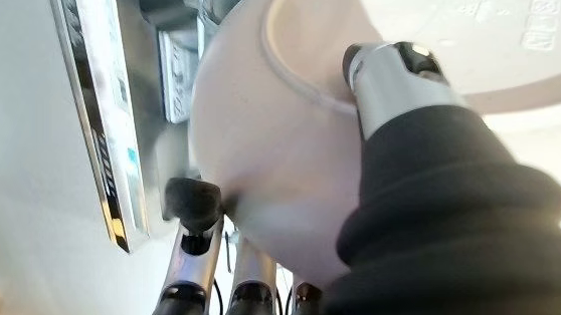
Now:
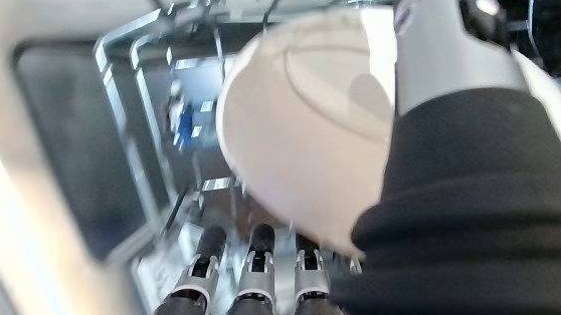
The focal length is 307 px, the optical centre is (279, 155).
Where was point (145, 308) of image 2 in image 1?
[163, 74]
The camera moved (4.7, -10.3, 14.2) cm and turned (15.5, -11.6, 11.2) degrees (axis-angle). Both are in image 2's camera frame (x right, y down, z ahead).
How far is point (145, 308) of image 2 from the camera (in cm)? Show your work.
Same point in image 1: (163, 74)
Lens distortion: small
With the camera's turn undone = (163, 74) rotated by (-15.5, 11.6, -11.2) degrees = (227, 177)
Shift in y = 177 - 308 = -131 px
Pixels from centre = 177 - 155 = 22 px
Depth = (focal length × move down - pixels from centre × move ahead) / shift = (307 × (-10.3) - 22 × 14.2) / (-131) = (-3162.1 - 312.4) / (-131) = -3474.5 / (-131) = 26.5 cm
